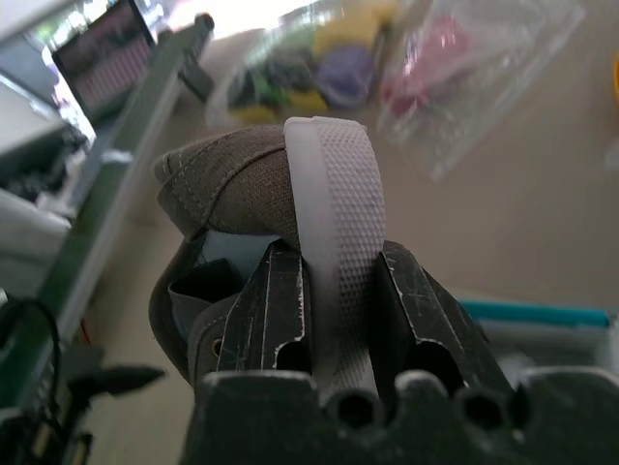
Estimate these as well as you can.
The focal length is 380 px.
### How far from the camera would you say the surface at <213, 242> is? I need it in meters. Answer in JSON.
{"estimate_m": 0.124}

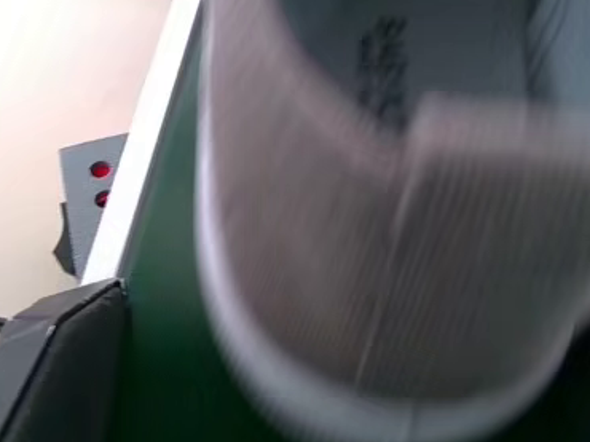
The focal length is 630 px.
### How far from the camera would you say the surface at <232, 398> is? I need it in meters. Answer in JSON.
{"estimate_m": 0.089}

